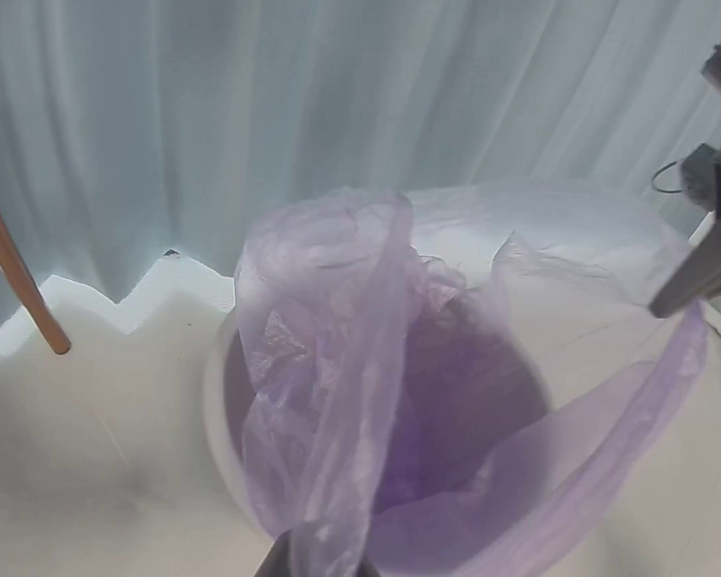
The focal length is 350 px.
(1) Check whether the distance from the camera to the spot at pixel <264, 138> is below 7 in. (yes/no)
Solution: No
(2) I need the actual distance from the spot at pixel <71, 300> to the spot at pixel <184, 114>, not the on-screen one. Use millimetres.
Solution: They're about 360 mm apart.
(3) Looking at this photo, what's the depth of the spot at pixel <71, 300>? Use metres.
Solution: That's 0.463 m.
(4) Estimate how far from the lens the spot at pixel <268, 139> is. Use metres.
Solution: That's 0.451 m.
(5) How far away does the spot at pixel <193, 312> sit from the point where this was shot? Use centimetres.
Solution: Around 51.7 cm.
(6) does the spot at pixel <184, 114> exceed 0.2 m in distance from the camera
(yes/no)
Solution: Yes
